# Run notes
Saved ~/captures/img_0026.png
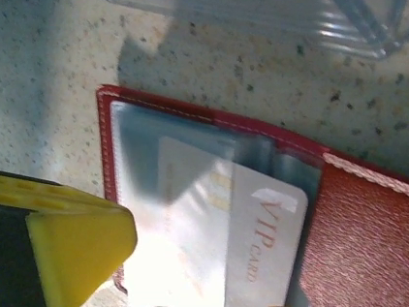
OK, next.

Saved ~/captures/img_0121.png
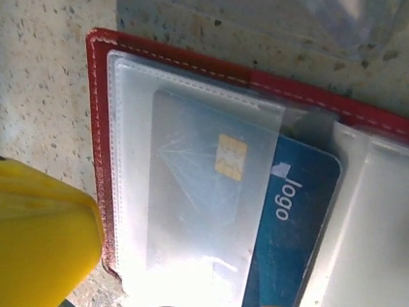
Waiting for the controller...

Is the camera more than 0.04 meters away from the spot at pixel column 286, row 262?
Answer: Yes
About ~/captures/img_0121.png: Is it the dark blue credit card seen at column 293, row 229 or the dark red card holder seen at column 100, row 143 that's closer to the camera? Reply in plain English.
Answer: It's the dark blue credit card.
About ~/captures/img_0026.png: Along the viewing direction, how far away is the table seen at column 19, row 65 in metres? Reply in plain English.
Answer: 0.211 meters from the camera.
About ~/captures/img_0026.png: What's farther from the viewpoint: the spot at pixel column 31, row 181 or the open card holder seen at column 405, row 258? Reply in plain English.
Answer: The spot at pixel column 31, row 181 sits farther back.
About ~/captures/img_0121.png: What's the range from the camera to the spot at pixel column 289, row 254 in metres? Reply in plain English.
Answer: Around 0.094 meters.
